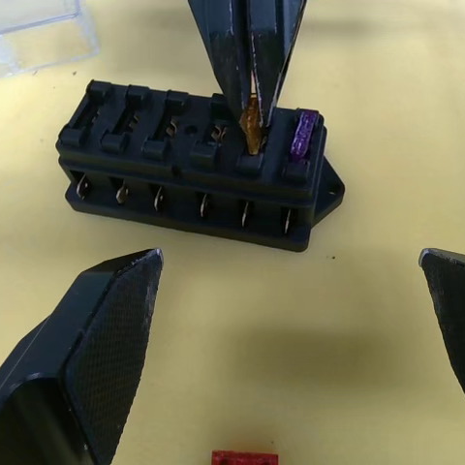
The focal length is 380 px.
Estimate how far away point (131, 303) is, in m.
0.081
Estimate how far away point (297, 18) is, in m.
0.105
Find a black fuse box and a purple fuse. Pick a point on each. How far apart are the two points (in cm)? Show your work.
Black fuse box: at (154, 157), depth ≈ 12.4 cm
Purple fuse: at (309, 116), depth ≈ 12.3 cm
Offset across the image ≈ 5.2 cm
Depth offset = 12.4 − 12.3 = 0.1 cm
Distance = √(offset across the image² + depth offset²) = √(5.2² + 0.1²) = 5.2 cm
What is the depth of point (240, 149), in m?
0.124
